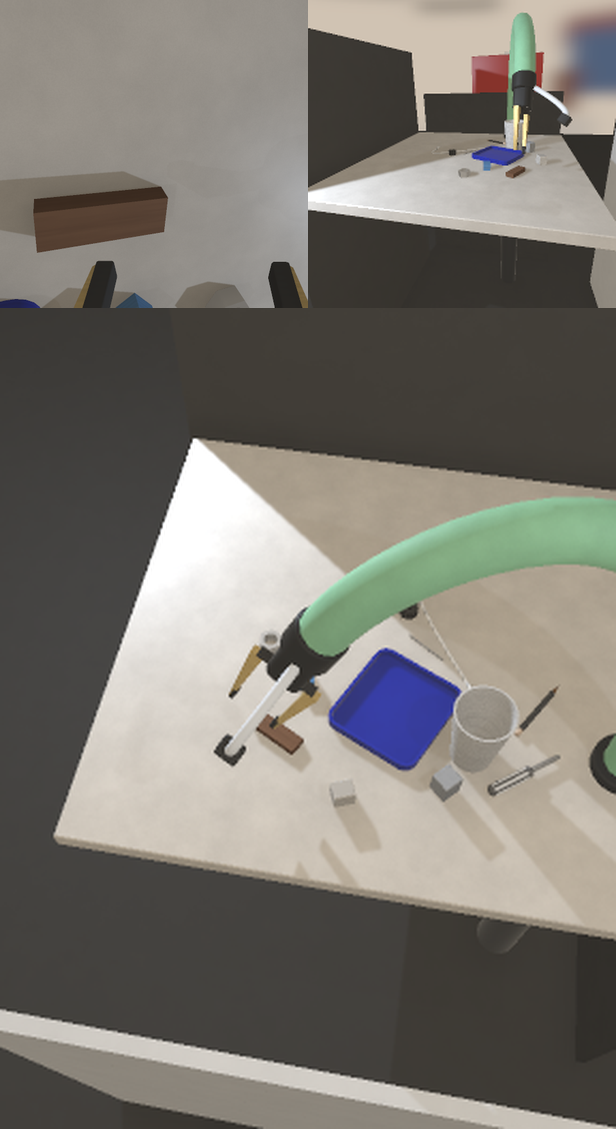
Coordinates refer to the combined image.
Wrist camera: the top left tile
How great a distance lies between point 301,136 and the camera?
0.702 feet

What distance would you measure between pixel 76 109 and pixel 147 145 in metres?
0.04

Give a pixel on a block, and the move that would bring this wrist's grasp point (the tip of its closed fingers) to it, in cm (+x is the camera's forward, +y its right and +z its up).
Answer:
[98, 217], offset (5.6, -4.6, 1.0)

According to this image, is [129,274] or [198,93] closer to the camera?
[198,93]

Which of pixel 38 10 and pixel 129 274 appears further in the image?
pixel 129 274

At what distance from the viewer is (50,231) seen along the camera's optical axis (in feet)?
0.56

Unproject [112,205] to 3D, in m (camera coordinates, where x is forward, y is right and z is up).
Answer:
(0.175, -0.023, -0.029)

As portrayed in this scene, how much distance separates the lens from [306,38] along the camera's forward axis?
0.18 m

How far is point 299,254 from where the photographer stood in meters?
0.28

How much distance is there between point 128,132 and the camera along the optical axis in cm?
17.3

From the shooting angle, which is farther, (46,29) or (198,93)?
(198,93)

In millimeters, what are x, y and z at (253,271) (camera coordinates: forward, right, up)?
(265, 90, -106)

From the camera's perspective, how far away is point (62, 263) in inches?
7.80

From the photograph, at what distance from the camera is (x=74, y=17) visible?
0.467 feet

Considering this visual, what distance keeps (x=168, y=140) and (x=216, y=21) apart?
71 mm

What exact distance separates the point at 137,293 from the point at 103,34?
18.0cm

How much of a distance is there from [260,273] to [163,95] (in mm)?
196

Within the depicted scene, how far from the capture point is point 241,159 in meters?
0.21
